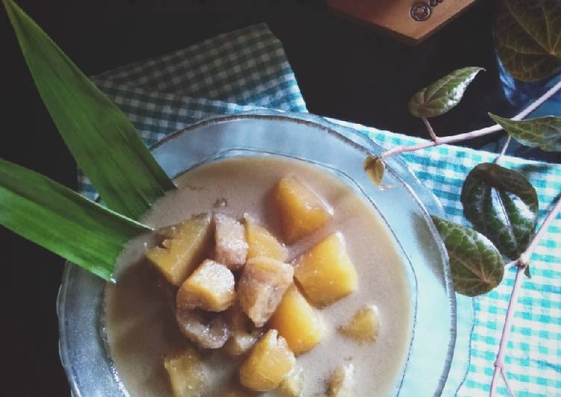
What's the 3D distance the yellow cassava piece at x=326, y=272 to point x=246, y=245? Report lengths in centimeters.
3.7 cm
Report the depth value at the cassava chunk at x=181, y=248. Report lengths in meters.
0.522 m
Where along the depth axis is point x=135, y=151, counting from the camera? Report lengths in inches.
20.8 in
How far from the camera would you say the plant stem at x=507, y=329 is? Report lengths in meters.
0.529 m
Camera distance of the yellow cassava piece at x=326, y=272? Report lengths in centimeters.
52.1 cm
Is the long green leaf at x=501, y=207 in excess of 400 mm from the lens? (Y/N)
Y
